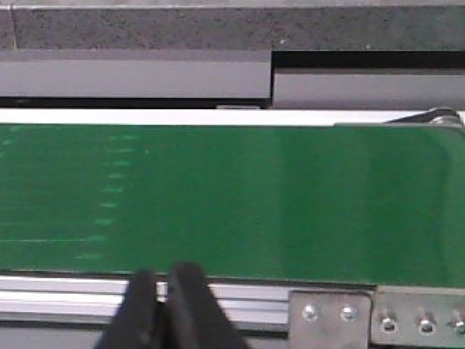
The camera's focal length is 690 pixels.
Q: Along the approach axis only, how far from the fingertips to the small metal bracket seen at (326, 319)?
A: Estimated 14.6cm.
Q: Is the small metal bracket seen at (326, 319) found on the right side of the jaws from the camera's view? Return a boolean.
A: True
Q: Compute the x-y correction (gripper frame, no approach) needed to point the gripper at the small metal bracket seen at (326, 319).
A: Move the gripper 6.7cm to the right and 10.6cm down.
